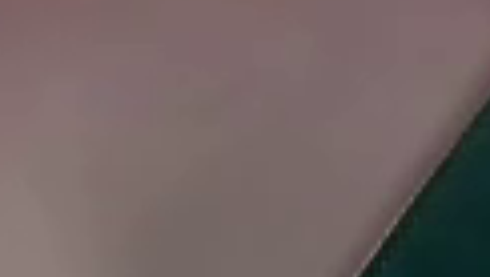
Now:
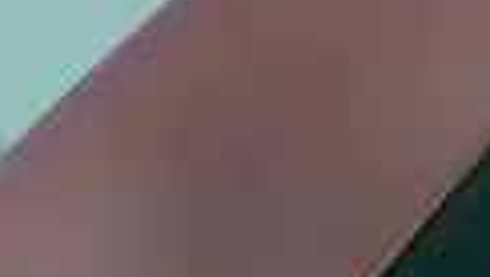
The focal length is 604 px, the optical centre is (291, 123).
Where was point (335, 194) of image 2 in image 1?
[124, 33]
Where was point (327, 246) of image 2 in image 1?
[112, 66]
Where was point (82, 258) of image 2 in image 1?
out of view
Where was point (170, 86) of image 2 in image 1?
out of view
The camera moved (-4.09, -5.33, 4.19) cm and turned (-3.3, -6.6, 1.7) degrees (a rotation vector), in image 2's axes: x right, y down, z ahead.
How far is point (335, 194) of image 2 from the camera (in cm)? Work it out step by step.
Match in image 1: (124, 33)
Lens distortion: small
With the camera's turn undone = (124, 33) rotated by (3.3, 6.6, -1.7) degrees = (193, 4)
Disparity in y = 4 - 194 = -190 px
Pixels from centre = 4 - 123 = -119 px
Depth = (focal length × move down - pixels from centre × move ahead) / disparity = (604 × (-5.33) - (-119) × 4.19) / (-190) = (-3219.32 - (-498.61)) / (-190) = -2720.71 / (-190) = 14.3 cm
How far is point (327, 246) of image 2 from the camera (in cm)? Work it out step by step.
Match in image 1: (112, 66)
Lens distortion: small
With the camera's turn undone = (112, 66) rotated by (3.3, 6.6, -1.7) degrees = (182, 37)
Disparity in y = 37 - 246 = -209 px
Pixels from centre = 37 - 123 = -86 px
Depth = (focal length × move down - pixels from centre × move ahead) / disparity = (604 × (-5.33) - (-86) × 4.19) / (-209) = (-3219.32 - (-360.34)) / (-209) = -2858.98 / (-209) = 13.7 cm
